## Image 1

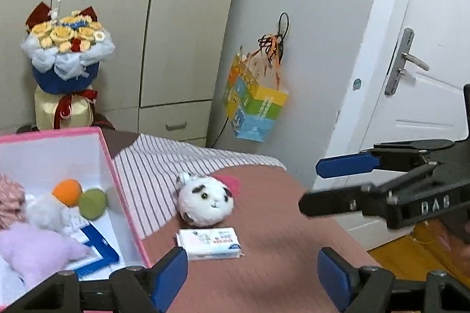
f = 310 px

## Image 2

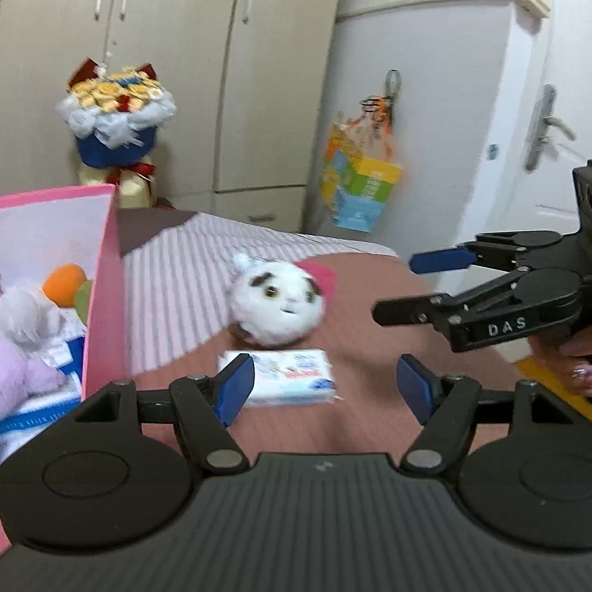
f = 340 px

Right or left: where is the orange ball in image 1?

left

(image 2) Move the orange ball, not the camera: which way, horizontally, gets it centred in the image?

right

